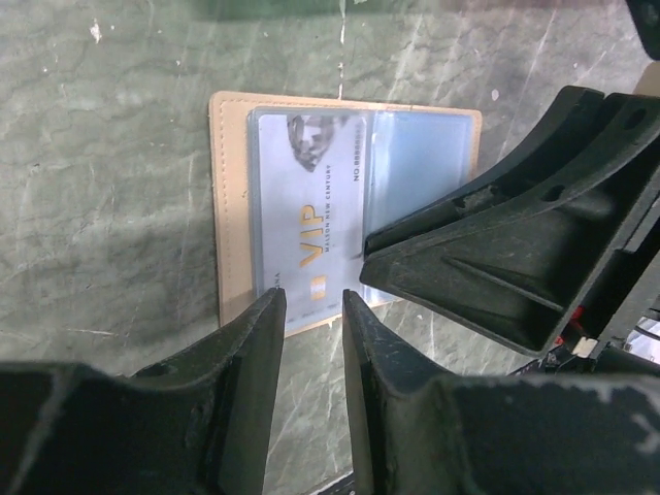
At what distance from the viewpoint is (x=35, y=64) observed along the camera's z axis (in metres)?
0.113

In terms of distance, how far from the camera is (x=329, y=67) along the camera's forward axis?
0.169m

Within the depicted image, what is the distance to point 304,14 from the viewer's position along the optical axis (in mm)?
157

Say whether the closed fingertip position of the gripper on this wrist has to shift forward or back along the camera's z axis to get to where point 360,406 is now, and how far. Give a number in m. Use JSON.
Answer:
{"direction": "back", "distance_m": 0.066}

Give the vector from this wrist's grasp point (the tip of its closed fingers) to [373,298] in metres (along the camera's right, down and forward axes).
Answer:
(0.023, 0.007, 0.069)

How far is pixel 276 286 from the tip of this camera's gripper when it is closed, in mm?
41

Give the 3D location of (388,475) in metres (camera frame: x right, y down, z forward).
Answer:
(0.010, 0.037, 0.066)

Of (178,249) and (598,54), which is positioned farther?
(598,54)

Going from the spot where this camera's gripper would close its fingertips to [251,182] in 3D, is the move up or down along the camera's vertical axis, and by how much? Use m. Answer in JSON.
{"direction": "up", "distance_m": 0.046}

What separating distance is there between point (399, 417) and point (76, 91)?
0.130 m

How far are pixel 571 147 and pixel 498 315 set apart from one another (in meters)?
0.079

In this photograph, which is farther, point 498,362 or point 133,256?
point 498,362

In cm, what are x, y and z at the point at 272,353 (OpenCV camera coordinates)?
(-1.6, 2.9, 11.4)

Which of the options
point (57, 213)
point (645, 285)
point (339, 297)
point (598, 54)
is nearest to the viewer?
point (57, 213)

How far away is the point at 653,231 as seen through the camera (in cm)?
14.9

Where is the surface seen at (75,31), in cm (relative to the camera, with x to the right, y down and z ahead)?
(-7.4, -6.4, 11.7)

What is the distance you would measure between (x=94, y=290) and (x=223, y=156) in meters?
0.065

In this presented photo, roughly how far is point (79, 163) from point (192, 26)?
0.192 ft

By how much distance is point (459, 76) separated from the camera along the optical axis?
21.7 cm

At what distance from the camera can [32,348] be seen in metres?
0.131

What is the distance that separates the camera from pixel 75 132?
0.403 feet

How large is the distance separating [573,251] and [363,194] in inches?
3.65

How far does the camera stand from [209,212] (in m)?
0.155

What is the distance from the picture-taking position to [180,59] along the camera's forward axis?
0.135 metres

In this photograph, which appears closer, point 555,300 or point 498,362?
point 555,300

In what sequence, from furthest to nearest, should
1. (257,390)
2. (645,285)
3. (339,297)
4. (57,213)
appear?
1. (339,297)
2. (645,285)
3. (57,213)
4. (257,390)

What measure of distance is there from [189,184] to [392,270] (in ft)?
0.290
